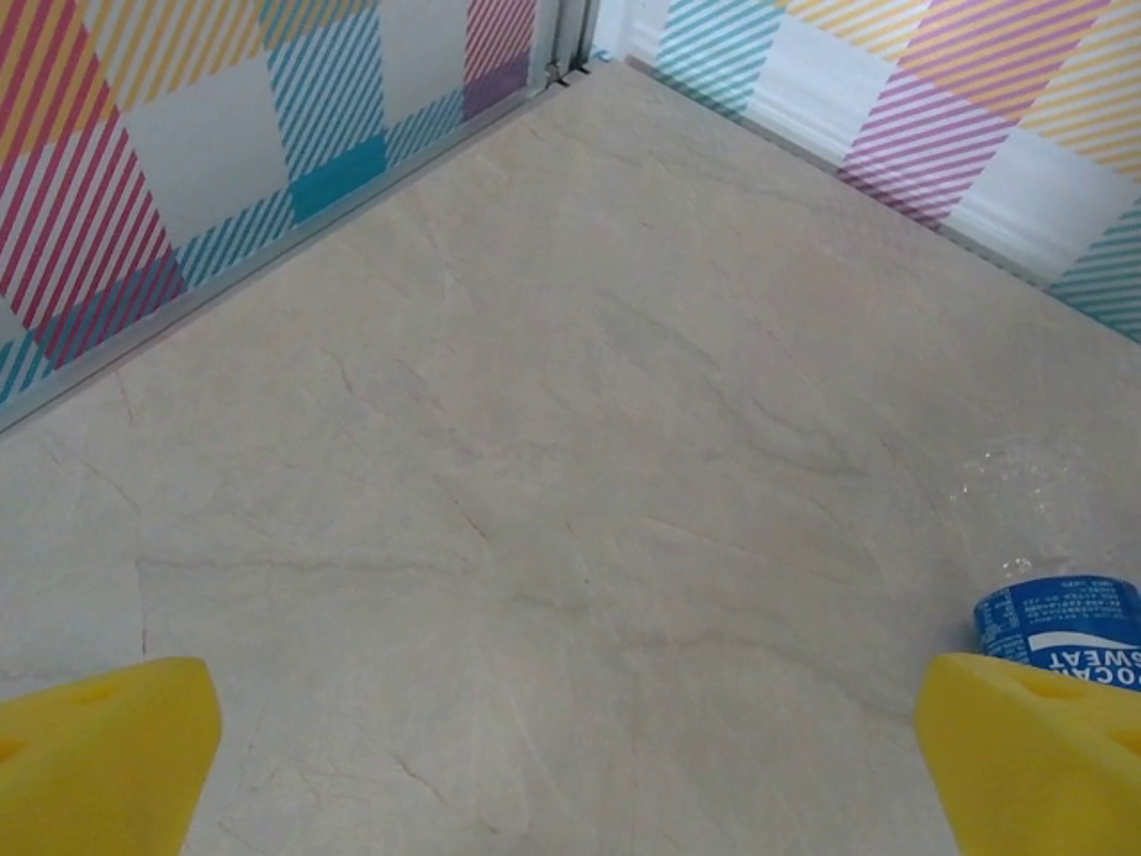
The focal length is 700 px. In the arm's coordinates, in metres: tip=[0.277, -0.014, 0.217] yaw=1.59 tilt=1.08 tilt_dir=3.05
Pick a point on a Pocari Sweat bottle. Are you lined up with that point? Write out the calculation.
Pocari Sweat bottle: pixel (1056, 610)
Spot straight below the gripper: (458, 840)
Error right in the picture ≈ 0.229 m
Error up in the picture ≈ 0.076 m
Picture right, in the arm's axes = (cos(yaw), sin(yaw)) = (cos(1.59), sin(1.59)) = (-0.019, 1.000)
Picture up, in the arm's axes = (-sin(yaw), cos(yaw)) = (-1.000, -0.019)
Move = error right × picture right + error up × picture up = 0.229 × (-0.019, 1.000) + 0.076 × (-1.000, -0.019) = (-0.080, 0.228) m
Goal = tip + move = (0.277, -0.014) + (-0.080, 0.228) = (0.197, 0.214) m
Length of the move = √((-0.080)² + 0.228²) = 0.242 m
Lined up (within 0.02 m)? 0.242 ≥ 0.02, so no
